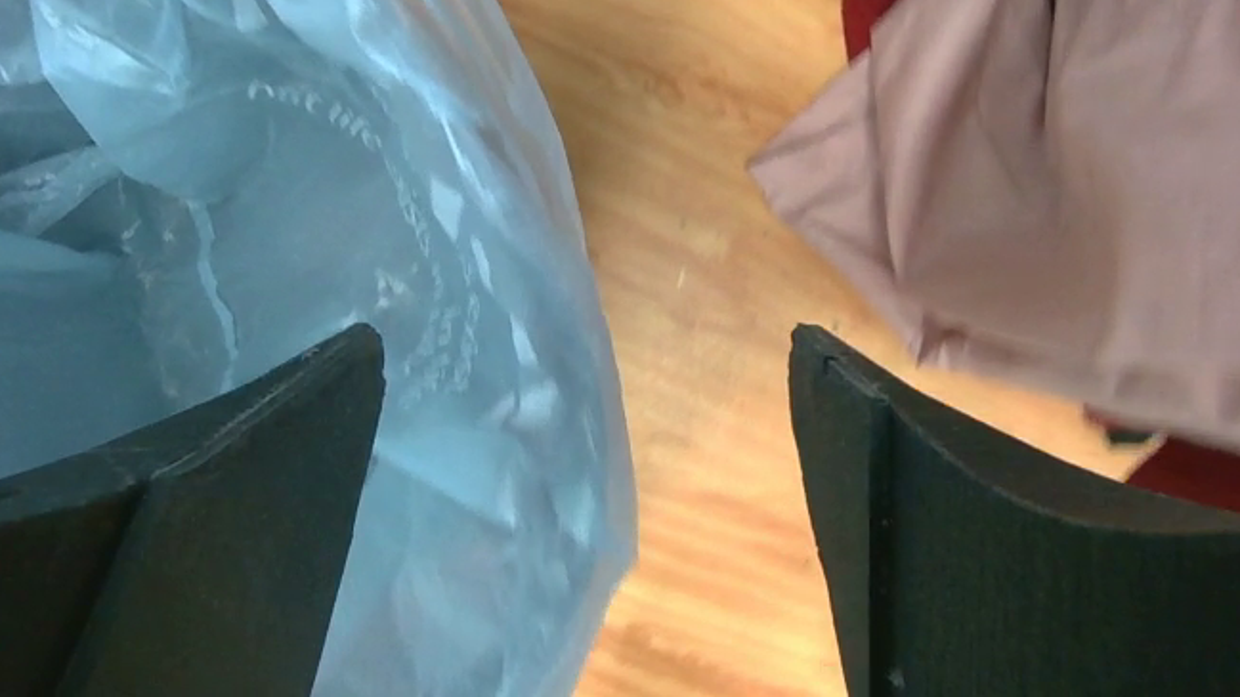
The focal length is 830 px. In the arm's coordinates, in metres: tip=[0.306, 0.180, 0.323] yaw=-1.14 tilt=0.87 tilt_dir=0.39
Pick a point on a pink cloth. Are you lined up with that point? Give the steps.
Pink cloth: pixel (1105, 172)
Where the gripper would land if lowered straight down: (579, 268)
Gap right in the picture ~ 0.187 m
Gap up in the picture ~ 0.042 m
Picture right, in the arm's axes = (cos(yaw), sin(yaw)) = (cos(-1.14), sin(-1.14)) = (0.418, -0.909)
Picture up, in the arm's axes = (-sin(yaw), cos(yaw)) = (0.909, 0.418)
Move = gap right * picture right + gap up * picture up = 0.187 * (0.418, -0.909) + 0.042 * (0.909, 0.418) = (0.116, -0.152) m
New position = tip + move = (0.306, 0.180) + (0.116, -0.152) = (0.422, 0.028) m
Distance to move = sqrt(0.116**2 + (-0.152)**2) = 0.191 m
Lined up (within 0.02 m)? 0.191 >= 0.02, so no
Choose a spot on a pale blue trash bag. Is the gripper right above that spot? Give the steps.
Pale blue trash bag: pixel (188, 151)
Where the gripper would land if lowered straight down: (579, 268)
Gap right in the picture ~ -0.146 m
Gap up in the picture ~ 0.049 m
Picture right, in the arm's axes = (cos(yaw), sin(yaw)) = (cos(-1.14), sin(-1.14)) = (0.418, -0.909)
Picture up, in the arm's axes = (-sin(yaw), cos(yaw)) = (0.909, 0.418)
Move = gap right * picture right + gap up * picture up = -0.146 * (0.418, -0.909) + 0.049 * (0.909, 0.418) = (-0.016, 0.153) m
New position = tip + move = (0.306, 0.180) + (-0.016, 0.153) = (0.290, 0.333) m
Distance to move = sqrt((-0.016)**2 + 0.153**2) = 0.154 m
Lined up (within 0.02 m)? 0.154 >= 0.02, so no
